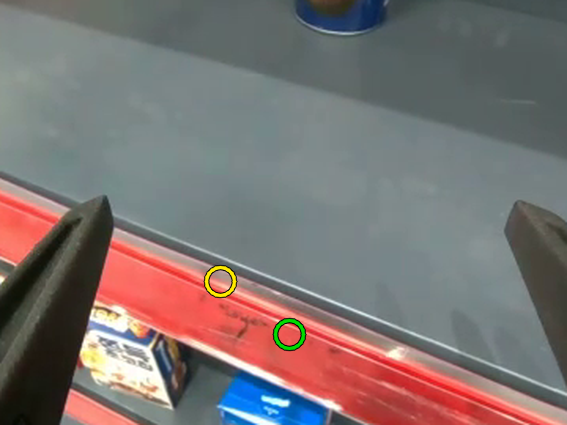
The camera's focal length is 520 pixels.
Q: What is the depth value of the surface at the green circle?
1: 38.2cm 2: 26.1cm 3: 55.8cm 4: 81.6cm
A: 2
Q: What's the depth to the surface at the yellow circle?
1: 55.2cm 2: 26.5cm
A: 2
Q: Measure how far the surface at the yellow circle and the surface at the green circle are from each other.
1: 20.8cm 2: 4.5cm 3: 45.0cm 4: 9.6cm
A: 2
